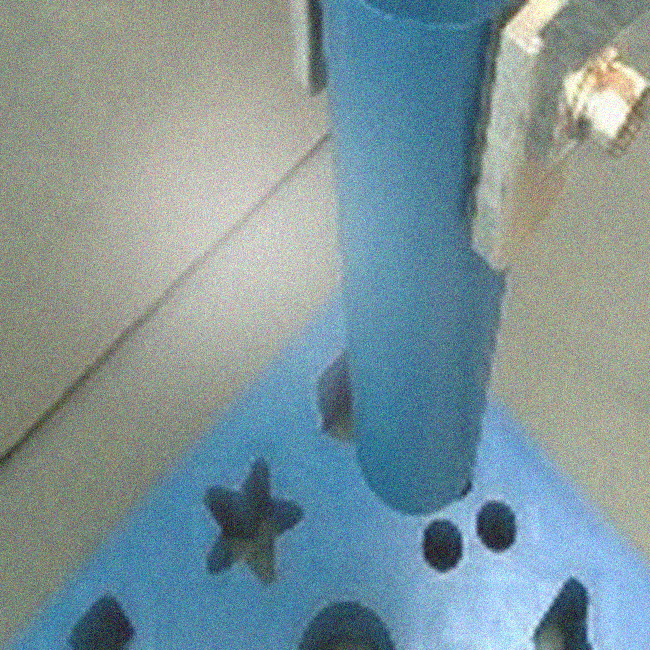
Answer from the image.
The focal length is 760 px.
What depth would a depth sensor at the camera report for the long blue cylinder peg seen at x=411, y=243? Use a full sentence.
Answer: Seen from the camera, the long blue cylinder peg seen at x=411, y=243 lies at a depth of 0.146 m.
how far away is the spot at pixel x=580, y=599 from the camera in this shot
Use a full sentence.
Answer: From the viewpoint of this photo, the spot at pixel x=580, y=599 is 0.340 m away.
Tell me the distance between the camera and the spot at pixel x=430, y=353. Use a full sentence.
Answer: Seen from the camera, the spot at pixel x=430, y=353 lies at a depth of 0.172 m.
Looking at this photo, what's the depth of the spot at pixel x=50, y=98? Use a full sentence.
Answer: Relative to the camera, the spot at pixel x=50, y=98 sits at a depth of 0.417 m.
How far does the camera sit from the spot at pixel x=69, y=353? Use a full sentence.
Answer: The z-distance from the camera to the spot at pixel x=69, y=353 is 0.431 m.
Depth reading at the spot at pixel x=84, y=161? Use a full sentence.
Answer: In this image, the depth of the spot at pixel x=84, y=161 is roughly 0.428 m.
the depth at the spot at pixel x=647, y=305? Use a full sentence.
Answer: The photo places the spot at pixel x=647, y=305 at a depth of 0.449 m.
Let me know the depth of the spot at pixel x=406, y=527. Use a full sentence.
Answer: From the lens, the spot at pixel x=406, y=527 is about 0.348 m away.
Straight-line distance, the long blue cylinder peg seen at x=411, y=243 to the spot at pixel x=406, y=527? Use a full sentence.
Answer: A straight line from the long blue cylinder peg seen at x=411, y=243 to the spot at pixel x=406, y=527 would be 0.219 m long.
